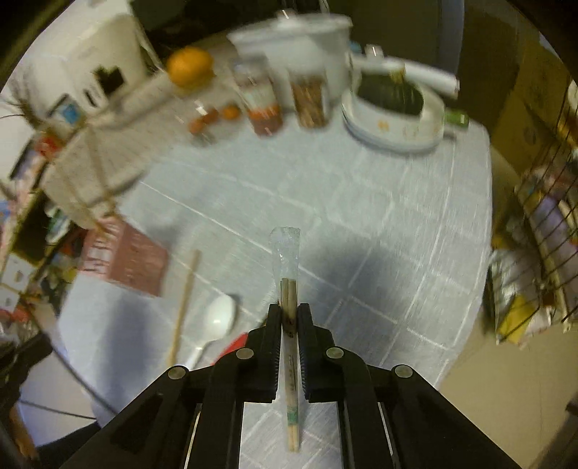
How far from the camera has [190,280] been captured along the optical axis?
26.3 centimetres

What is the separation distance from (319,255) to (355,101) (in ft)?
0.76

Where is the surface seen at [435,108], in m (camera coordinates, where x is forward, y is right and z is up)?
(0.222, 0.213, 0.214)

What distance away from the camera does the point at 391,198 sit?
26.0 centimetres

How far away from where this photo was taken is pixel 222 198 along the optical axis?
0.31m

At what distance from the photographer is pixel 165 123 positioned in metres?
0.49

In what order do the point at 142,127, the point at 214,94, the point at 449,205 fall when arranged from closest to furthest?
1. the point at 449,205
2. the point at 214,94
3. the point at 142,127

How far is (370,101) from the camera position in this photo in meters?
0.24

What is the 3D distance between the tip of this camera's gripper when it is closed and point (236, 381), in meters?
0.07

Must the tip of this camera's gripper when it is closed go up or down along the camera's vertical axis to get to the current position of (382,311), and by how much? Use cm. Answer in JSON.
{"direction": "down", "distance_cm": 2.3}

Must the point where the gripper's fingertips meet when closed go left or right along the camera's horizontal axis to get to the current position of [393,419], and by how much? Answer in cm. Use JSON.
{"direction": "right", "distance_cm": 3.2}

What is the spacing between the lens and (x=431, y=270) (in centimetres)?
21.5

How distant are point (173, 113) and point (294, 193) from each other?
1.652ft

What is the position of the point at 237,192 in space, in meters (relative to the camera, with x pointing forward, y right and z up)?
(0.307, -0.076, 0.088)

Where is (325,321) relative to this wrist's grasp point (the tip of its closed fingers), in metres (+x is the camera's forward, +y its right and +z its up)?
(0.088, 0.035, -0.033)

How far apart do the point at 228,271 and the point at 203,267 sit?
38mm

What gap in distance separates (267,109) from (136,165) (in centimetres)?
48.5

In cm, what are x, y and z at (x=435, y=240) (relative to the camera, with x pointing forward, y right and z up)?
(22.7, 17.5, 1.5)

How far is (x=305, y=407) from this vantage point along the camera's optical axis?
0.18m

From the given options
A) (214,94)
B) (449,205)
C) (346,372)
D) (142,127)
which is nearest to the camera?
(346,372)

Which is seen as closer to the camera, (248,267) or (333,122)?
(248,267)

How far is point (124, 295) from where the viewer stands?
273 millimetres

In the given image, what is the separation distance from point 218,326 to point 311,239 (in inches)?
5.61

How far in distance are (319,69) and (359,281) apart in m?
0.30

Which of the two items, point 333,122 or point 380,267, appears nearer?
point 380,267

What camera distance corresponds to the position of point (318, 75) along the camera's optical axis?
247 mm

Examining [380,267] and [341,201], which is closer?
[380,267]
